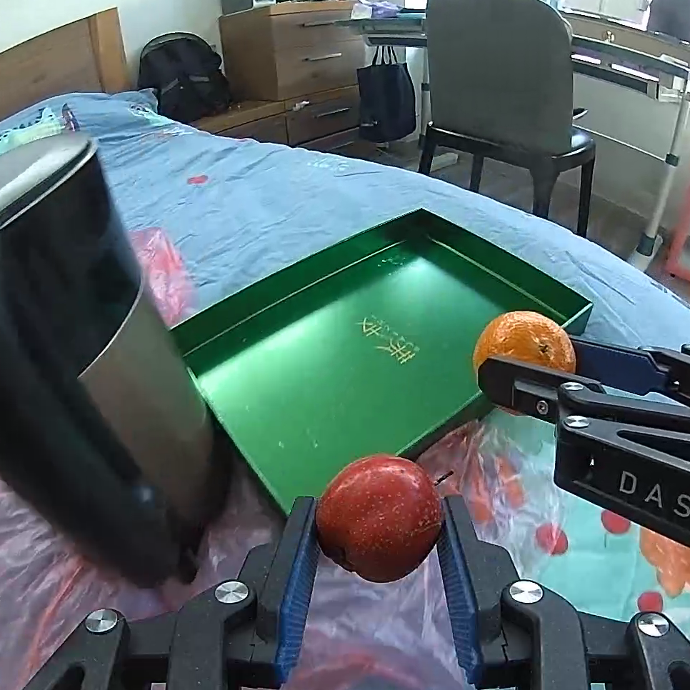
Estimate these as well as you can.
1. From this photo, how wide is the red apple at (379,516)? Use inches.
1.2in, roughly.
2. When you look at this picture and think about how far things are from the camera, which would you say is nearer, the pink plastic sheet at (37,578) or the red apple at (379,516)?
Pretty sure it's the red apple.
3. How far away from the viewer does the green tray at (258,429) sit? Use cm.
Close to 31.2cm.
